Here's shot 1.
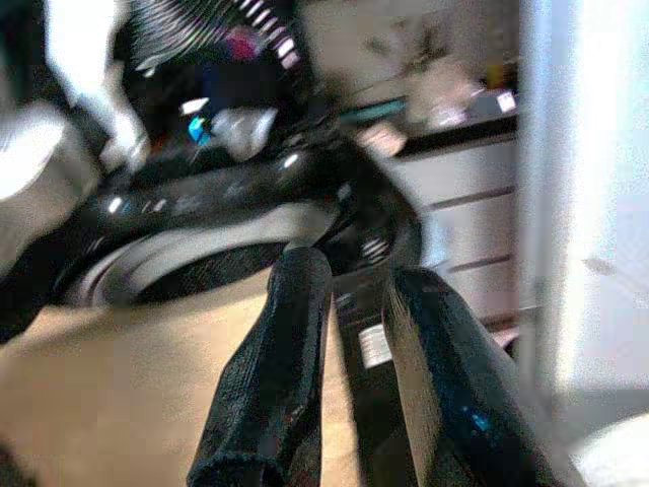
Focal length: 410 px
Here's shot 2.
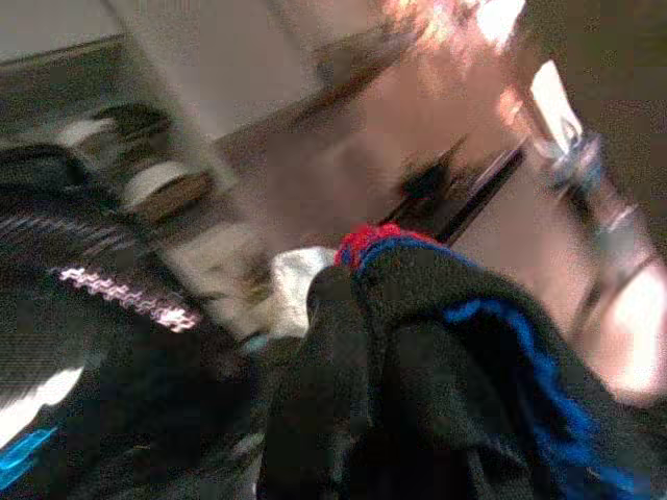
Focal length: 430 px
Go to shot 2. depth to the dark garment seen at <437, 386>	5.6 cm.
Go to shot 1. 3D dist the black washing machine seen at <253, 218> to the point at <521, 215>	55.0 cm.
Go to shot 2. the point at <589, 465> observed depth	5.5 cm.
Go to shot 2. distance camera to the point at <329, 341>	6.1 cm.
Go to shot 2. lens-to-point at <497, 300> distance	6.2 cm.
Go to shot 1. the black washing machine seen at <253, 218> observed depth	79.9 cm.
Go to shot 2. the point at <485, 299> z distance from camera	6.3 cm.
